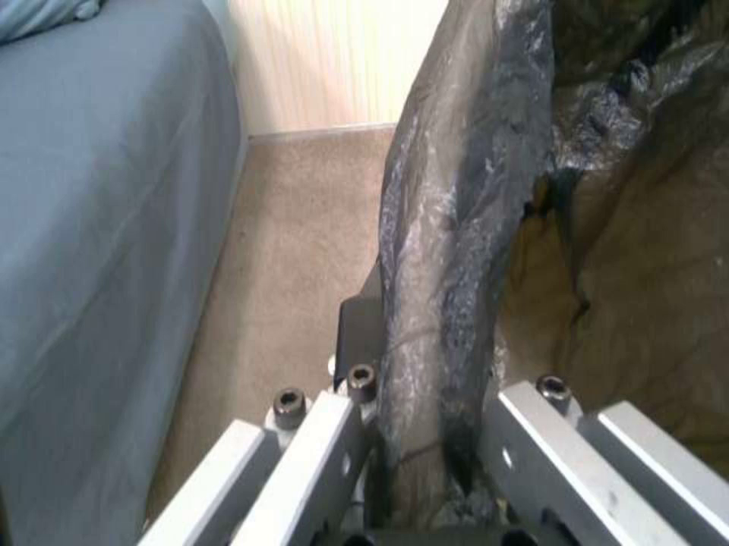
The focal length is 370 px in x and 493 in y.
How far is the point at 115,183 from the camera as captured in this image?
13.95 inches

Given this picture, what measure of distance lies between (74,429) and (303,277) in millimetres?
398

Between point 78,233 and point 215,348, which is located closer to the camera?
point 78,233

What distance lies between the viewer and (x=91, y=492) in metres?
0.297

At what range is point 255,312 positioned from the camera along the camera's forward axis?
2.031ft

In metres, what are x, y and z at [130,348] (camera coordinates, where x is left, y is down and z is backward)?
(0.225, 0.050, -0.353)

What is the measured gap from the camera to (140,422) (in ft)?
1.187

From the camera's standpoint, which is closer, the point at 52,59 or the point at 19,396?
the point at 19,396

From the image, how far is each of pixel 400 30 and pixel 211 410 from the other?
63.4cm

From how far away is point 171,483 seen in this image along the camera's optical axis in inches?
18.97

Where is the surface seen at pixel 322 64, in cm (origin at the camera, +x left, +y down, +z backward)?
(8.9, -34.3, -78.7)

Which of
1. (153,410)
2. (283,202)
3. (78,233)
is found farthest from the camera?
(283,202)

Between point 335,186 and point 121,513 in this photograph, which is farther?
point 335,186

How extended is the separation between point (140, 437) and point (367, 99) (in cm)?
68.0

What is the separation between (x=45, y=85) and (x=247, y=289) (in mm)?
332

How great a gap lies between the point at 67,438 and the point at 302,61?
0.675 m

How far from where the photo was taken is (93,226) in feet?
1.060

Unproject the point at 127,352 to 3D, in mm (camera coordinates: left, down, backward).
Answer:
(225, 53, -349)

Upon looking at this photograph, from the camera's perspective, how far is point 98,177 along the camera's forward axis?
342 mm

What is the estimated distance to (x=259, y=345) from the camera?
583 mm

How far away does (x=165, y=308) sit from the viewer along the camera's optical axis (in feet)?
1.354

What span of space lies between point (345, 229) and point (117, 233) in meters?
0.420

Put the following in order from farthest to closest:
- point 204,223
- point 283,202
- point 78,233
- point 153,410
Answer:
point 283,202
point 204,223
point 153,410
point 78,233
